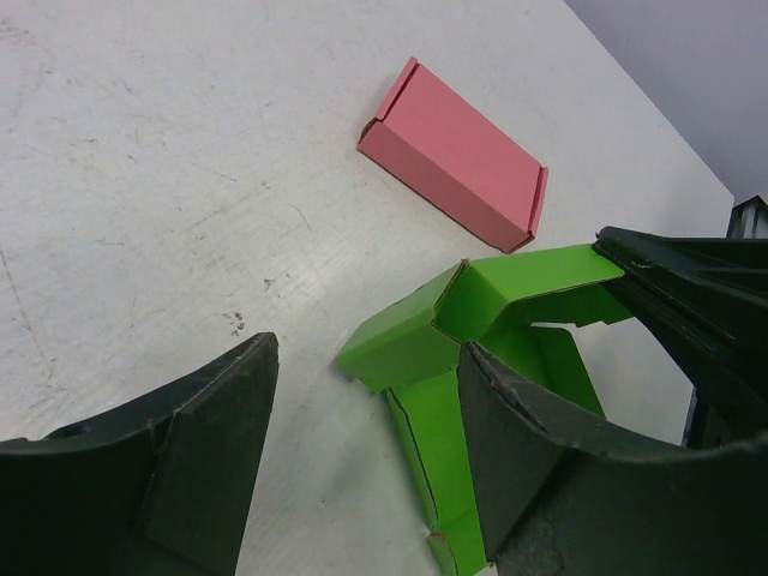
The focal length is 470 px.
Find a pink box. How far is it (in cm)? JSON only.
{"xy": [455, 154], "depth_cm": 30.4}
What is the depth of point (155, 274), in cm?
20.3
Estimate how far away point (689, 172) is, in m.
0.573
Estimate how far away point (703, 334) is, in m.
0.178
